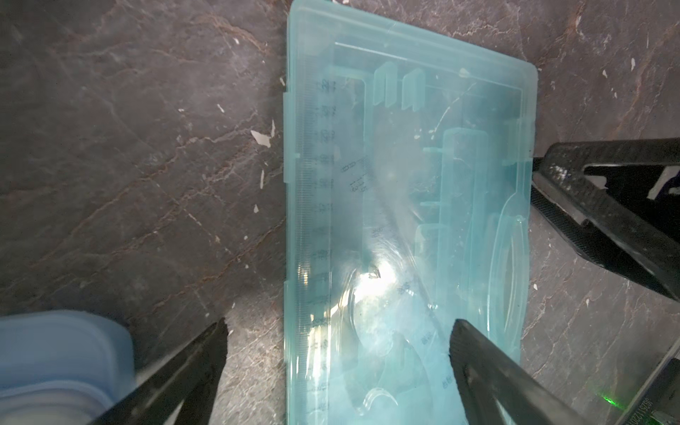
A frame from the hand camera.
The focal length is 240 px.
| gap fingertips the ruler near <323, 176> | 0.067 meters |
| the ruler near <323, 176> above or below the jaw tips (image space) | above |
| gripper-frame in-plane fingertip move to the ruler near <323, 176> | left: 0.008 meters and up: 0.046 meters |
